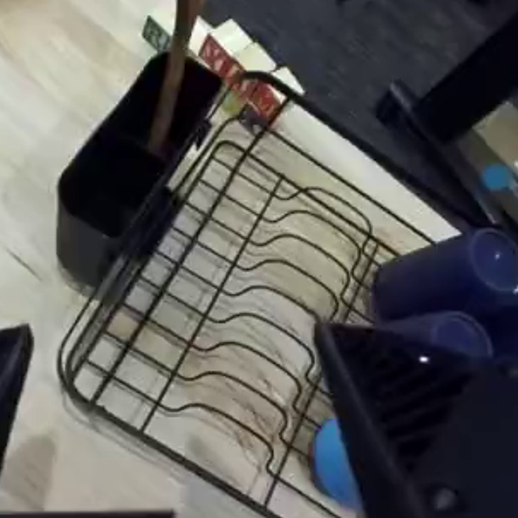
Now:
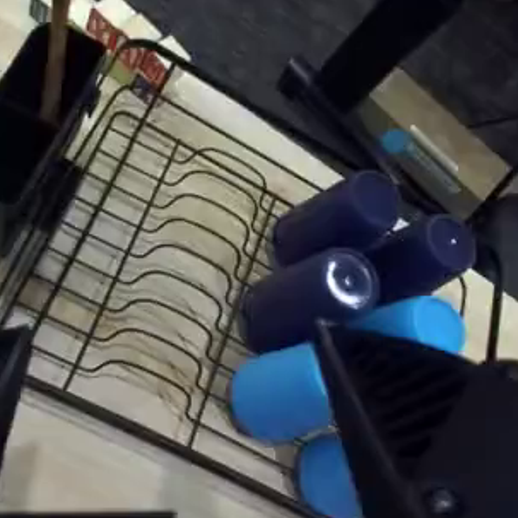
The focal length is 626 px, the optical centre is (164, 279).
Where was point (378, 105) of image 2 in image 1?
[482, 138]
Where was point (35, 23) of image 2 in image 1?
[150, 48]
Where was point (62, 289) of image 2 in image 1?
[150, 321]
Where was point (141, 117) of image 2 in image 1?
[245, 147]
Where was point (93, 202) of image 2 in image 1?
[189, 233]
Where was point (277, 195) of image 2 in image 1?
[382, 241]
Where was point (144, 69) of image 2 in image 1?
[254, 100]
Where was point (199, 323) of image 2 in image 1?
[287, 372]
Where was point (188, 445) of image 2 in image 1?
[265, 500]
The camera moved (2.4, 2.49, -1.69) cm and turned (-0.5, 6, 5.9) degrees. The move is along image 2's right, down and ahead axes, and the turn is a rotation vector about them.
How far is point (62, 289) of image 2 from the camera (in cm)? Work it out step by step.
In image 1: (150, 321)
Lens distortion: small
Corrected for the turn = (150, 321) rotated by (0.5, -6, -5.9) degrees = (88, 320)
Disparity in y = 320 - 289 = 31 px
Pixels from centre = 320 - 279 = 41 px
Depth = (focal length · move down - pixels from centre · move ahead) / disparity = (626 · 2.49 - 41 · (-1.69)) / 31 = (1558.74 - (-69.29)) / 31 = 1628.03 / 31 = 52.5 cm
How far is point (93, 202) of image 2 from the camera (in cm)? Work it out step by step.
In image 1: (189, 233)
Lens distortion: small
Corrected for the turn = (189, 233) rotated by (0.5, -6, -5.9) degrees = (118, 228)
Disparity in y = 228 - 202 = 26 px
Pixels from centre = 228 - 279 = -51 px
Depth = (focal length · move down - pixels from centre · move ahead) / disparity = (626 · 2.49 - (-51) · (-1.69)) / 26 = (1558.74 - 86.19) / 26 = 1472.55 / 26 = 56.6 cm
